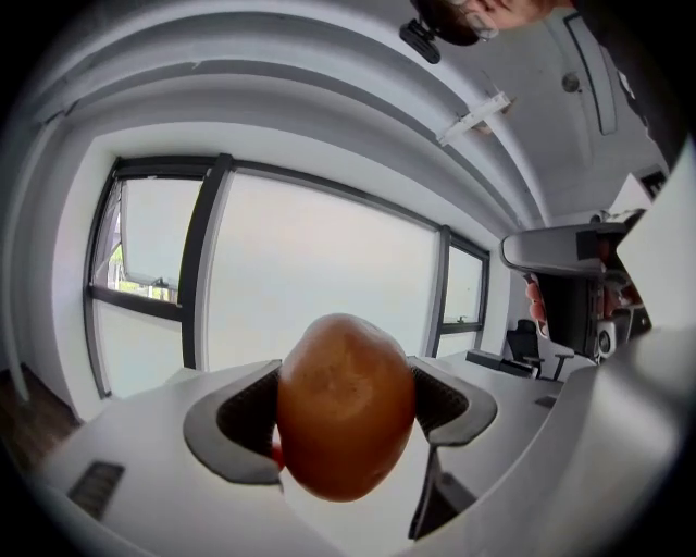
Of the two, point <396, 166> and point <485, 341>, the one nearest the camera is point <396, 166>.
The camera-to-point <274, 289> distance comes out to 34.2 in.
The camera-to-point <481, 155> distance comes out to 25.2 in.
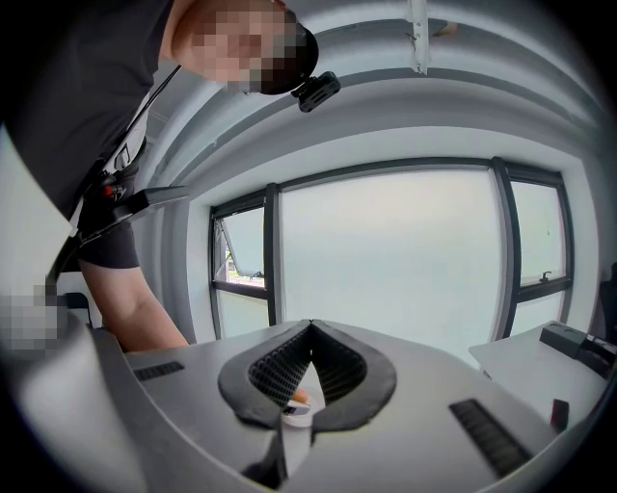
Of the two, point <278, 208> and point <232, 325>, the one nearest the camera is point <278, 208>.
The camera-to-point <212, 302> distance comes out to 55.3 in.
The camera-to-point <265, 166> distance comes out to 32.7 in.
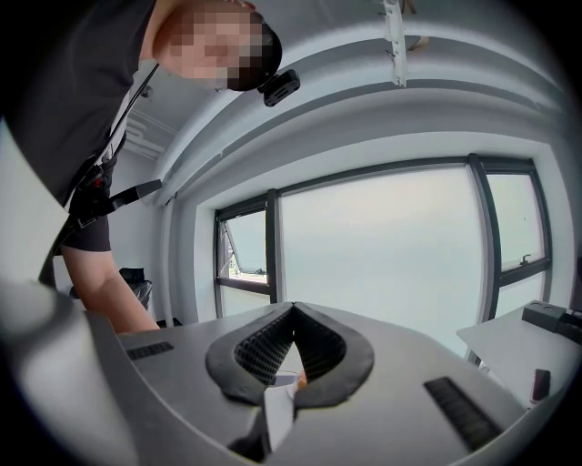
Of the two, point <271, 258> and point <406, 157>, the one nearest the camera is point <406, 157>.
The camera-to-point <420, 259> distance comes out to 27.8 in.
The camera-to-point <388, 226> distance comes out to 32.6 in.
